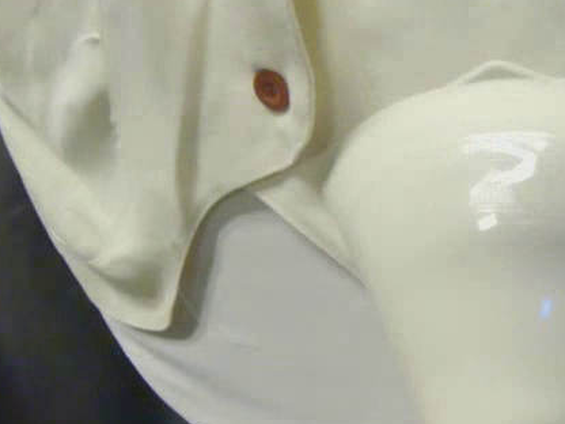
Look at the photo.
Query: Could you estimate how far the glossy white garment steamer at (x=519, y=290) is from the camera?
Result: 7.8 cm
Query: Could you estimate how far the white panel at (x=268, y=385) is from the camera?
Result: 21.8 cm
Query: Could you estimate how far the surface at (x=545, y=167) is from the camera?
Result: 7.6 cm
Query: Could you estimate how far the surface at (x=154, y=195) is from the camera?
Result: 17.6 cm
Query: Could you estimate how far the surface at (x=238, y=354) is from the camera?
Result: 21.6 cm
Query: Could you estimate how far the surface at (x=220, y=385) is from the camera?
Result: 24.0 cm
